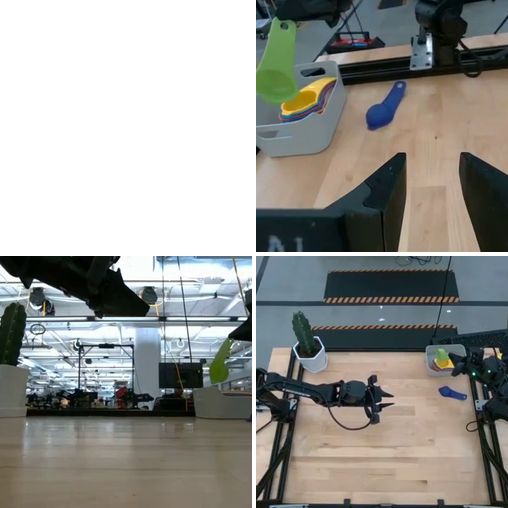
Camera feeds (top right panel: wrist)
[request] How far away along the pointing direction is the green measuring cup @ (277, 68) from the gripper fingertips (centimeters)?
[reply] Roughly 23.6 cm.
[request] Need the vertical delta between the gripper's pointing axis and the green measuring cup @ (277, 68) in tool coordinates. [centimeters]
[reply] 2.3 cm up relative to the gripper axis.
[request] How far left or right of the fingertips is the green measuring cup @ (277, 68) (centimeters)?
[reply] Should be 20.4 cm to the left.
